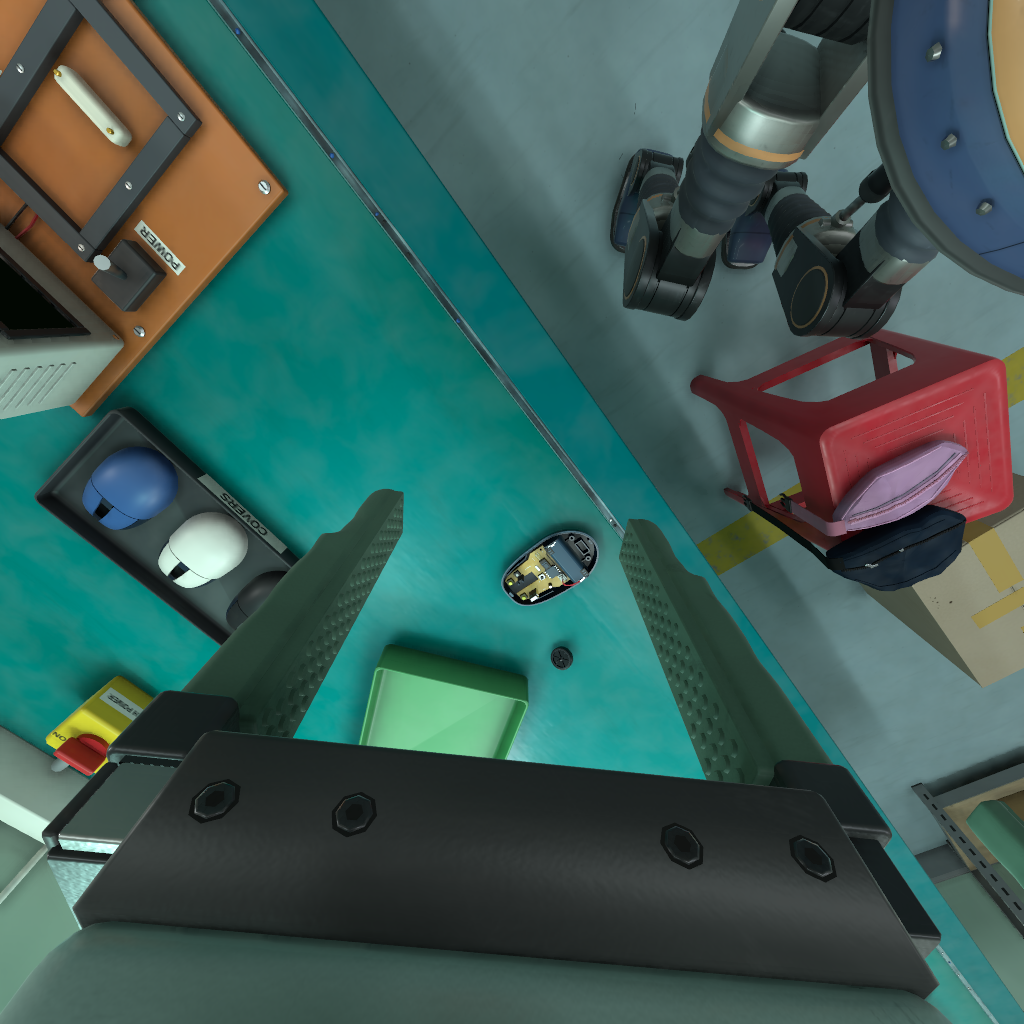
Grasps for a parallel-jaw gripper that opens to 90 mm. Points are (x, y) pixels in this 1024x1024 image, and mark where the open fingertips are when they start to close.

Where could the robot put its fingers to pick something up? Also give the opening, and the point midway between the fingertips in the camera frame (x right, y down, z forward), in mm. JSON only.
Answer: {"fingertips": [[541, 655], [581, 651]], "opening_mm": 45, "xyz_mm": [55, 159, 512]}

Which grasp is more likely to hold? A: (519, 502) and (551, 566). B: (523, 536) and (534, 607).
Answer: B

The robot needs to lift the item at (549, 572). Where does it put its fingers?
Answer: [[522, 537], [575, 592]]

